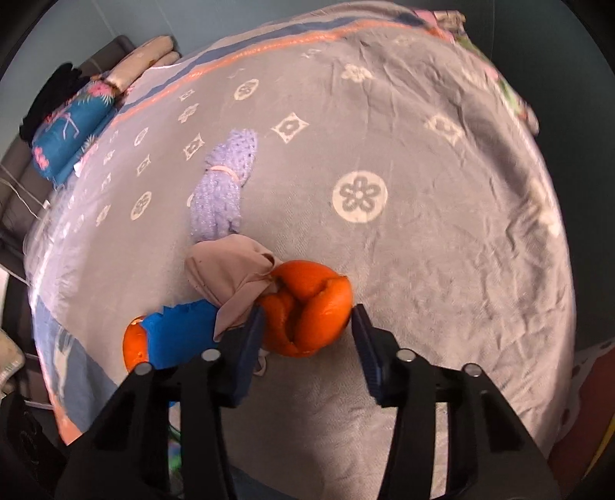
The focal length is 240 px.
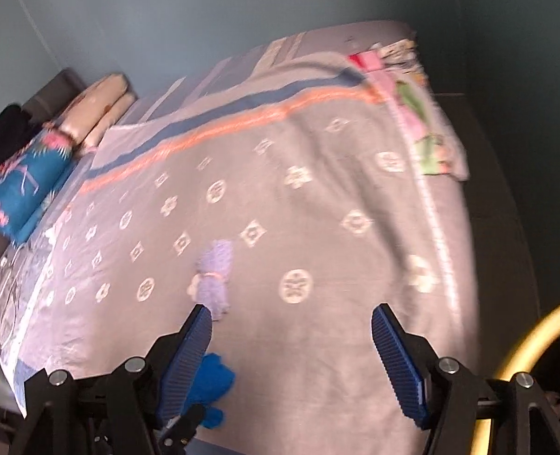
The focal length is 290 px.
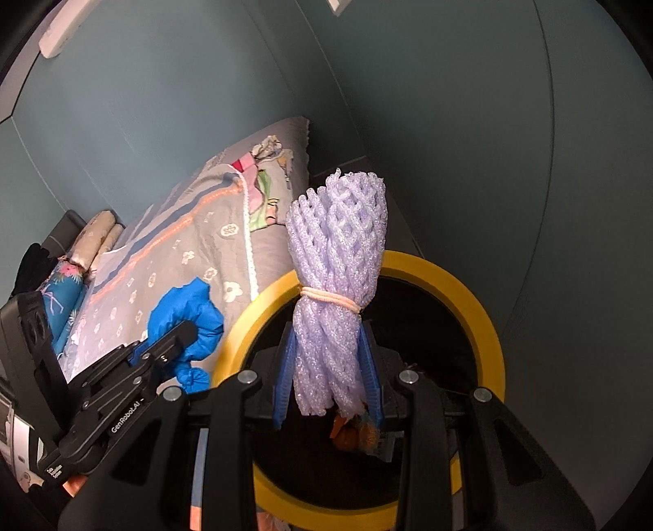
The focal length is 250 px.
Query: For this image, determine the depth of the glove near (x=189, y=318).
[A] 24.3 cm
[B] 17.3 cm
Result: [B]
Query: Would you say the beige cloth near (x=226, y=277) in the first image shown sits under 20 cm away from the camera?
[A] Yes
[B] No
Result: [A]
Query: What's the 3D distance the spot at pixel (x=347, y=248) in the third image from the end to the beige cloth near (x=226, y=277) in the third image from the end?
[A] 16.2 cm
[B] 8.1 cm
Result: [B]
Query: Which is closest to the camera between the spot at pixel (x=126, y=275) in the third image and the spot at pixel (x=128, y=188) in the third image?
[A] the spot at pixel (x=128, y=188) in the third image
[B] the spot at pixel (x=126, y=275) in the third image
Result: [B]
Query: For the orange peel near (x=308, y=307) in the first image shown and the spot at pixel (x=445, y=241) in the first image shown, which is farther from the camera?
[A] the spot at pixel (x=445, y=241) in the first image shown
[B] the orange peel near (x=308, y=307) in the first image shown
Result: [A]
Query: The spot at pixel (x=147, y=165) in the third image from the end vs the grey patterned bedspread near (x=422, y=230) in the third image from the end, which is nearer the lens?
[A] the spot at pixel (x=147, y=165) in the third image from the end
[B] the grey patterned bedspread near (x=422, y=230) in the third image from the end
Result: [B]
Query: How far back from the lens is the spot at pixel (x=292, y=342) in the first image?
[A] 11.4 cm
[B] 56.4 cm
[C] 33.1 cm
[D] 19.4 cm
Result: [A]
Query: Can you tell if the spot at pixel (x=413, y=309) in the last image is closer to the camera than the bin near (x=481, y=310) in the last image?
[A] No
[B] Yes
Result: [A]
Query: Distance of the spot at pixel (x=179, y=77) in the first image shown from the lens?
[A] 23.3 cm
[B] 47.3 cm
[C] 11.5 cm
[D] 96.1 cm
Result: [B]
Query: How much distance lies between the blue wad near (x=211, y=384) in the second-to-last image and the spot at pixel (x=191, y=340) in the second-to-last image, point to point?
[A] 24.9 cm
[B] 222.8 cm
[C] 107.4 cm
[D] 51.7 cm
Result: [A]
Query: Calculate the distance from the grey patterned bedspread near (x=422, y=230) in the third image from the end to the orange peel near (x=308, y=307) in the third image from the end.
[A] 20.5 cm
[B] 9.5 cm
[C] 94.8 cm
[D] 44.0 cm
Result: [B]
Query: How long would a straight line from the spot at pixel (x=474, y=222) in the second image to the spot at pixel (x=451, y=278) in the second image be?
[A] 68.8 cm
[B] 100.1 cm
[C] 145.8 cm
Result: [A]
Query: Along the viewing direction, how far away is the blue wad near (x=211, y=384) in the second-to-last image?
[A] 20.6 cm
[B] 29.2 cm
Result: [B]
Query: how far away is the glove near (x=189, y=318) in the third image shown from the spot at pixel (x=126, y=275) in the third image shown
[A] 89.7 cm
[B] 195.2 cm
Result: [A]
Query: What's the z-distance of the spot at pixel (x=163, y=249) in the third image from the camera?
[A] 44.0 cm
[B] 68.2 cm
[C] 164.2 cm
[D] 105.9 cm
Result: [B]
